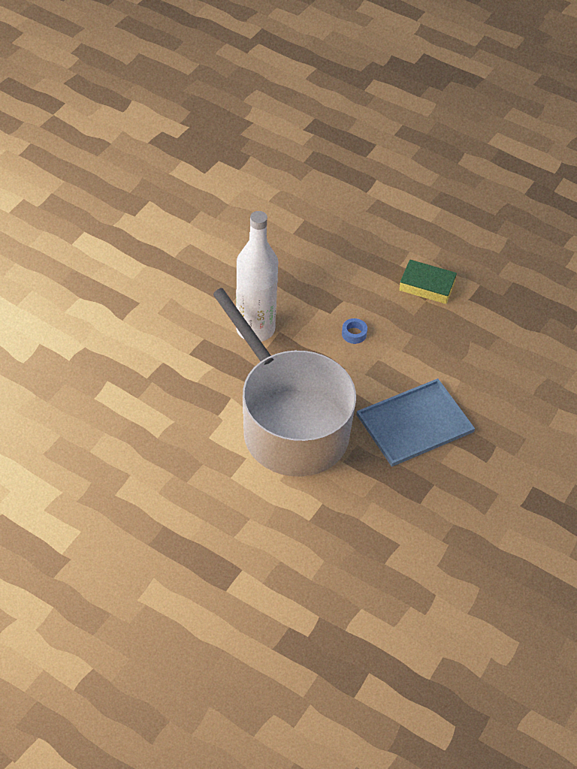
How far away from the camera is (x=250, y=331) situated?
244.1 cm

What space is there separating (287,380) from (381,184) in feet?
1.967

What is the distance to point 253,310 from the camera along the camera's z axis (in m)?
2.517

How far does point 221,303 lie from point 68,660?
70.4 cm

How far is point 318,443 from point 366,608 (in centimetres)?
29.5

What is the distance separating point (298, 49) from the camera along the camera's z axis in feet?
10.289

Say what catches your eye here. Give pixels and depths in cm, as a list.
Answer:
- pot (293, 405): 249.4 cm
- tray (415, 422): 248.3 cm

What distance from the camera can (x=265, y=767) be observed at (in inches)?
81.57

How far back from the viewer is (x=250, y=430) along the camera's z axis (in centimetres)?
237.2

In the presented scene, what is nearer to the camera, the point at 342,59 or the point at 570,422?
the point at 570,422

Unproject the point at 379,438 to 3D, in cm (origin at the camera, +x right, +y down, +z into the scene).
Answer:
(16.5, 9.8, 245.8)

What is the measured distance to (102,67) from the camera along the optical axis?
306.9 cm

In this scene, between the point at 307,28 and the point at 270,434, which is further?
the point at 307,28

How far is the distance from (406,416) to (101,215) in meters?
0.785

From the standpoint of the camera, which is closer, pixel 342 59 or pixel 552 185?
pixel 552 185

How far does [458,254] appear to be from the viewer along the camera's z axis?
108.37 inches

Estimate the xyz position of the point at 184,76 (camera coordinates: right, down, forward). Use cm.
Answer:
(-23.6, -69.9, 306.0)

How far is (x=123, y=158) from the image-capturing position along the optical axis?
2888 millimetres
